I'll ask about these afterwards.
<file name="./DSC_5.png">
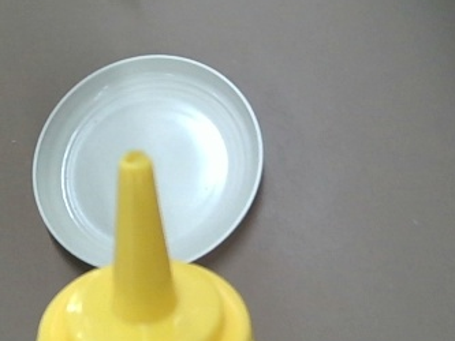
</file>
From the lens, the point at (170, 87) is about 19 in away.
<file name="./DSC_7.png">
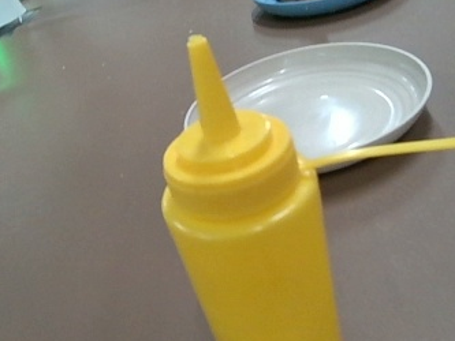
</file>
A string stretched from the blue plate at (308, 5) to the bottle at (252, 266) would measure 21 in.
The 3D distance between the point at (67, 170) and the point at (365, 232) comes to 11 in.
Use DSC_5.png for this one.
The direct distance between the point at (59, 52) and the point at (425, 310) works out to 16 in.
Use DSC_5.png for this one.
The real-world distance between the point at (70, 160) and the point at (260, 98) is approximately 7 in.
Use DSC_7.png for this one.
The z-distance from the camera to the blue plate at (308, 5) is 25 in.
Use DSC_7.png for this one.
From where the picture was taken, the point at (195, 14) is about 32 in away.
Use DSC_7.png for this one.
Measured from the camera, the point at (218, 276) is 6 in away.
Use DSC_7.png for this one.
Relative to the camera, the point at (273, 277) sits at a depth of 6 in.
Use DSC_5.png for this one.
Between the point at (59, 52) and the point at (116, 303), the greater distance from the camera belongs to the point at (59, 52).
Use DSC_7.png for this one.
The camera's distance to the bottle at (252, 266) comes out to 6 in.
